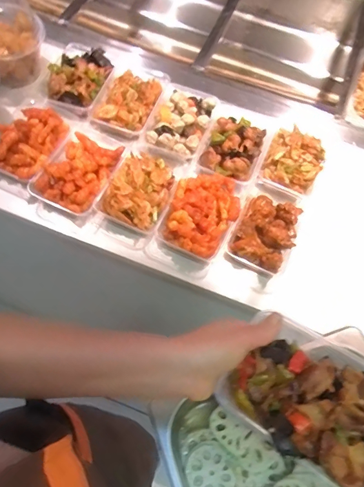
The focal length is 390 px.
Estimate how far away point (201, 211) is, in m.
0.622
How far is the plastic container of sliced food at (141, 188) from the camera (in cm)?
66.9
